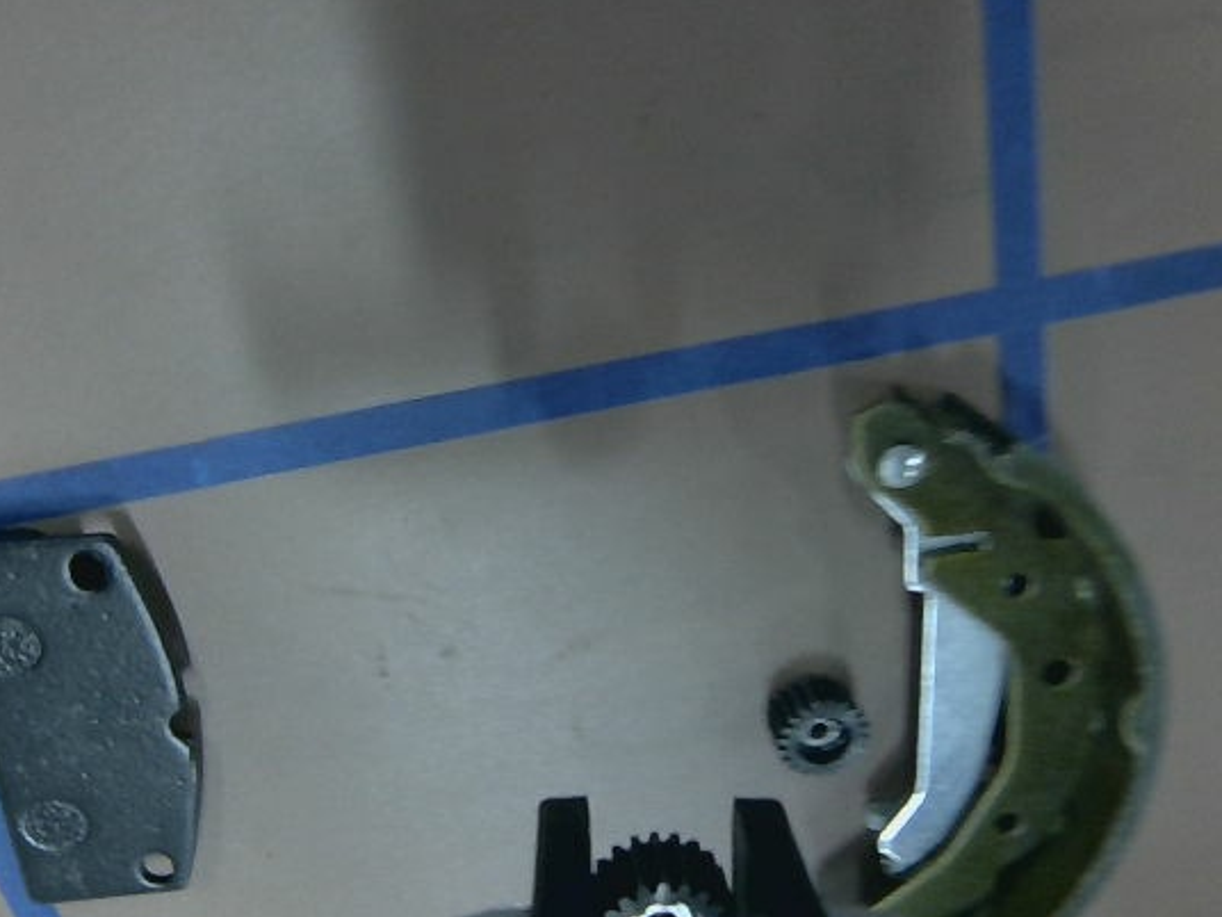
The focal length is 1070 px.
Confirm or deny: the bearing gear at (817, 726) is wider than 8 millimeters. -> yes
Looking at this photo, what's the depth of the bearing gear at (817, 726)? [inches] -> The camera is 8.8 inches from the bearing gear at (817, 726).
